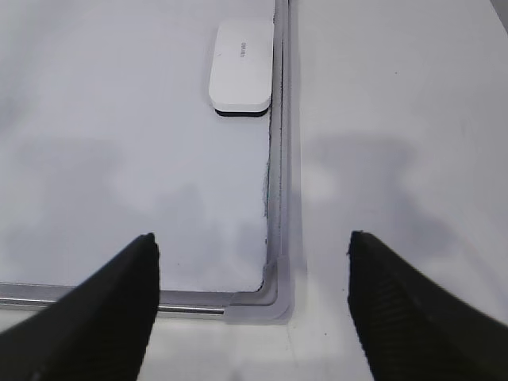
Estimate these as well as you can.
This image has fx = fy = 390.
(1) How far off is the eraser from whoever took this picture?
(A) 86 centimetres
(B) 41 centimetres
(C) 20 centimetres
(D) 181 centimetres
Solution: B
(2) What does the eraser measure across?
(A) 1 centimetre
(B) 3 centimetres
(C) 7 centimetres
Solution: C
